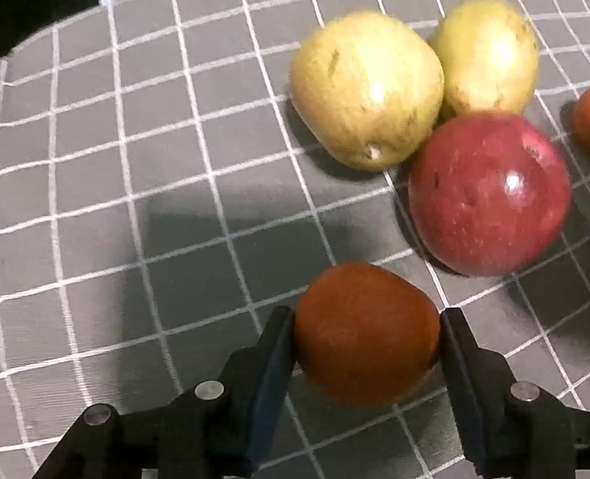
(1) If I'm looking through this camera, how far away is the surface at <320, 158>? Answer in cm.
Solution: Around 18.7 centimetres.
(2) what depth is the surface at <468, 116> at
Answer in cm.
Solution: Around 14.1 centimetres.
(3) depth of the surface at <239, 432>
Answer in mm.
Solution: Around 70 millimetres.
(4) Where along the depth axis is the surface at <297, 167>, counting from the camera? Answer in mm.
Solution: Around 185 millimetres.
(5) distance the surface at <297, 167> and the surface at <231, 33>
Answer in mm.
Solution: Around 92 millimetres.
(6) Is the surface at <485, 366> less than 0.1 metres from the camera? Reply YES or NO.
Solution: YES.
